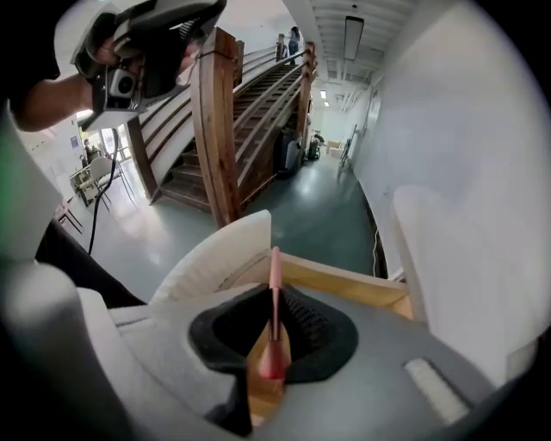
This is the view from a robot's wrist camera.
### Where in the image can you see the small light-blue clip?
There isn't a small light-blue clip in this view.

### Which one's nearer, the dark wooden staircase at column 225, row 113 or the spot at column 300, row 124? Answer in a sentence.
The dark wooden staircase at column 225, row 113 is the nearer one.

